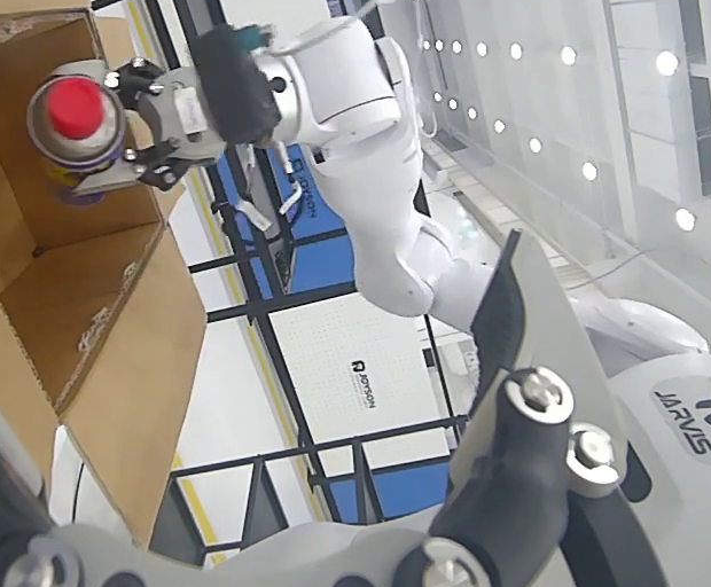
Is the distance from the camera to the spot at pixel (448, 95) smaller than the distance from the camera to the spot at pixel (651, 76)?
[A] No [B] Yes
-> A
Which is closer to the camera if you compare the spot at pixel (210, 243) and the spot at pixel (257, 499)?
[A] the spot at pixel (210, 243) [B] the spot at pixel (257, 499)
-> B
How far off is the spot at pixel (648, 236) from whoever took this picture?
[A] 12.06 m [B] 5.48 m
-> B
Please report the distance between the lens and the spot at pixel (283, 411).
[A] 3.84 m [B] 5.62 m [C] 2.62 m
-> A
